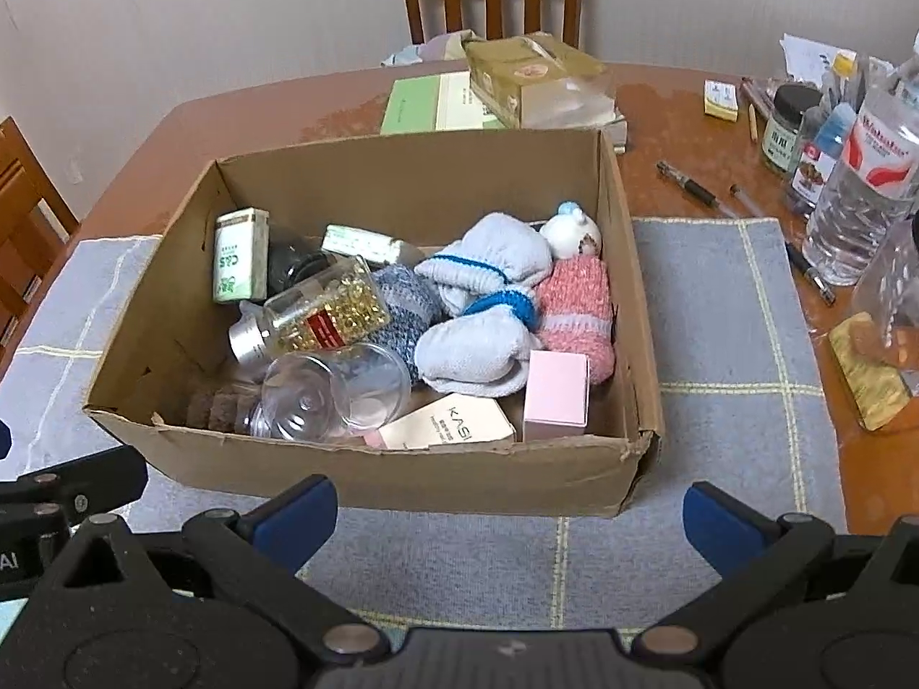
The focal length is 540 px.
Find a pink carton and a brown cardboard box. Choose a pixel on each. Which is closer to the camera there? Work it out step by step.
Pink carton: pixel (552, 409), depth ~ 24.3 cm
Brown cardboard box: pixel (416, 187), depth ~ 36.5 cm
Compare the depths: 24.3 < 36.5
Closer to the camera: pink carton
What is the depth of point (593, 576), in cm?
27.4
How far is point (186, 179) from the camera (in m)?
0.519
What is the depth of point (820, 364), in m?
0.344
